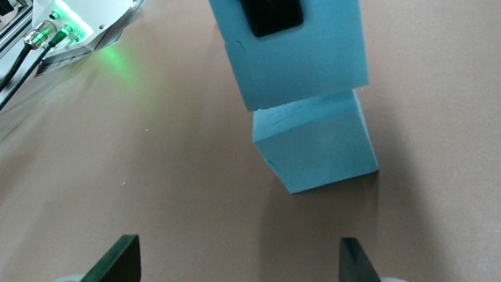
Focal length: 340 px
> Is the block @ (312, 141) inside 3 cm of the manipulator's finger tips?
nope
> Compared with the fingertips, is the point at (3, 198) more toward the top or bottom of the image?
top
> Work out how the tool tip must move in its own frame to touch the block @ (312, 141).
right 3.9 cm; up 4.3 cm; forward 4.3 cm
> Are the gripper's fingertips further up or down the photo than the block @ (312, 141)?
down
